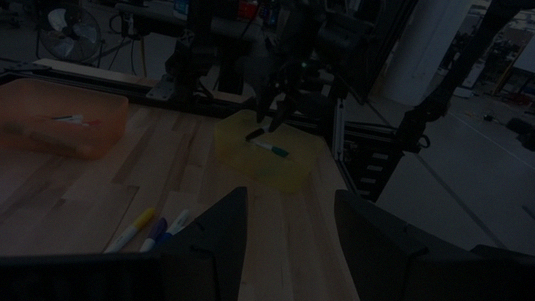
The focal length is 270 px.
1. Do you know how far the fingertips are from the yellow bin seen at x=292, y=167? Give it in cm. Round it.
35 cm away.
